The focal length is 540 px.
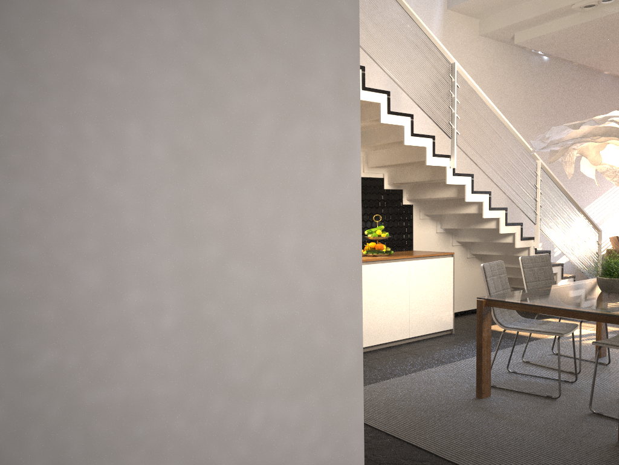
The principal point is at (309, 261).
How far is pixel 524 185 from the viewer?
19.4 feet

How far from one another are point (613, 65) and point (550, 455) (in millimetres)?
7061

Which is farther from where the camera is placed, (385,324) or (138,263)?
(385,324)

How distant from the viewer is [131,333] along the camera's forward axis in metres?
0.30

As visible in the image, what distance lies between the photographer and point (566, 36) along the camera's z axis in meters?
6.50

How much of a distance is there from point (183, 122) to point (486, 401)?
3745mm

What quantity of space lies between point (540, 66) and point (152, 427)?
28.0 feet

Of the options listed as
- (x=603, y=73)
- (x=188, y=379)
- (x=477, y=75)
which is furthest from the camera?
(x=603, y=73)

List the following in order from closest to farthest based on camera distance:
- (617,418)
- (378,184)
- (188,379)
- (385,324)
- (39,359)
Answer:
(39,359) → (188,379) → (617,418) → (385,324) → (378,184)

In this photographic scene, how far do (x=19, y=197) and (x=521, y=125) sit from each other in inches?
315

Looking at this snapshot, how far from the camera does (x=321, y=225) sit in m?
0.38

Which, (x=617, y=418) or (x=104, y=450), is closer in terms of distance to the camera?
(x=104, y=450)

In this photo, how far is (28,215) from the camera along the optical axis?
0.27 meters

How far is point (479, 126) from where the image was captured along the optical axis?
17.7ft

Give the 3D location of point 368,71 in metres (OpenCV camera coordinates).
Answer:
(0.63, -2.04, 5.73)

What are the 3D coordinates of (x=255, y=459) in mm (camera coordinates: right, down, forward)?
(-36, 131, 357)

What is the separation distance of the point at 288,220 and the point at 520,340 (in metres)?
5.61

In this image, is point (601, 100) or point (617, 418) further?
point (601, 100)

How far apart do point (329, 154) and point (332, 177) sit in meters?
0.02

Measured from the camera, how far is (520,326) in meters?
3.95

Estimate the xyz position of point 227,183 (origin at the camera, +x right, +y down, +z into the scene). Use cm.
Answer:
(-5, -5, 33)

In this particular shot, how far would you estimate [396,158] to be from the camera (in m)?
5.42

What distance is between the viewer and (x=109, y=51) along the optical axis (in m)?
0.29
